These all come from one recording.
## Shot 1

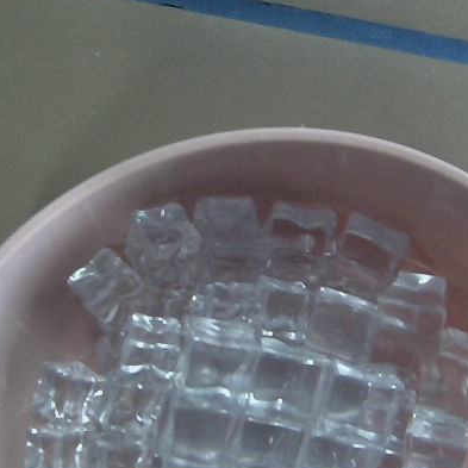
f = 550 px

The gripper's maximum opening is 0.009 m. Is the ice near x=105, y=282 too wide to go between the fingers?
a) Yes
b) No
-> a
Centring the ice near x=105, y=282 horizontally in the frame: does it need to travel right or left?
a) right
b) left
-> a
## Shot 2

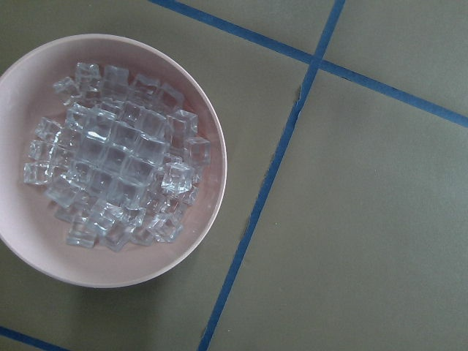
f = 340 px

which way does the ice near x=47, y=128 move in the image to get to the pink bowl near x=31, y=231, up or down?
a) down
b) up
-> a
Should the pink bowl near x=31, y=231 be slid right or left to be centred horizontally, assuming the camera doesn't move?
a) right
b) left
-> a
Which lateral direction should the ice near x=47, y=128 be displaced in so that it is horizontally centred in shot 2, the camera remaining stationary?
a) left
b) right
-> b
